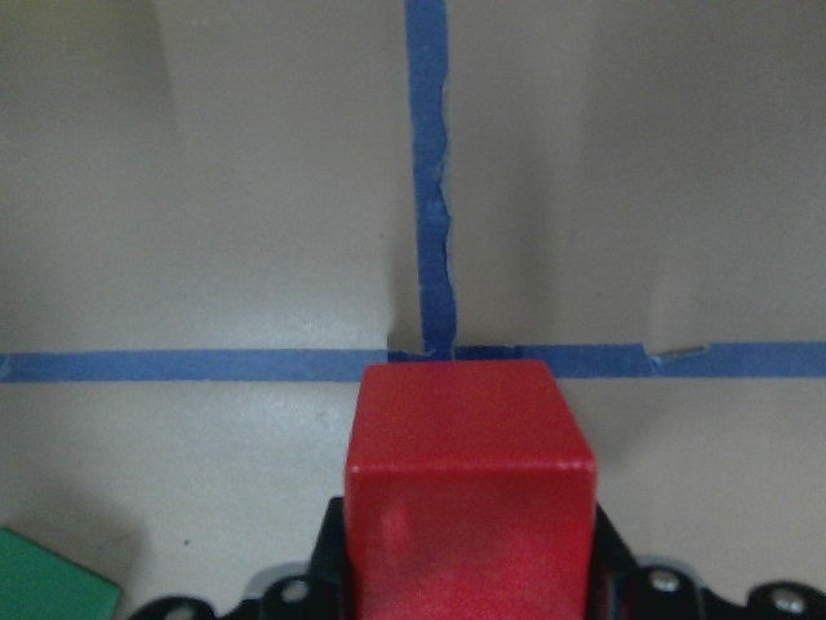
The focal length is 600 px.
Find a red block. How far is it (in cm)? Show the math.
Position in the image: (471, 474)
Opposite edges: (346, 490), (594, 490)
Size in pixels = 594 − 346 = 248 px
Real size ≈ 4.9 cm
Distance from the camera = focal length × real size ÷ size in pixels = 600 × 4.9 ÷ 248 = 11.9 cm
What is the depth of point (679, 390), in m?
0.161
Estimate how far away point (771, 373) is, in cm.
15.6
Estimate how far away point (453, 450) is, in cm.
12.0
